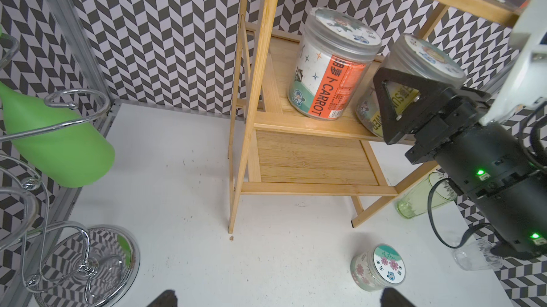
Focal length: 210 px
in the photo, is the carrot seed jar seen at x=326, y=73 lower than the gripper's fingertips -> No.
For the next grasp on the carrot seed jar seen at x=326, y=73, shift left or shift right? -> Right, I think.
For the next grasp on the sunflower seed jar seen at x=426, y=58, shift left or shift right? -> Right, I think.
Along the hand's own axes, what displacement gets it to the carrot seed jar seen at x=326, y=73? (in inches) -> Move the gripper 2.4 inches to the right, 3.2 inches up and 7.1 inches forward.
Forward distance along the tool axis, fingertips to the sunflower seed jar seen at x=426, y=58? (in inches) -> That'd be 7.7 inches.
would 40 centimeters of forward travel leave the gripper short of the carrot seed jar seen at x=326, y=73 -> no
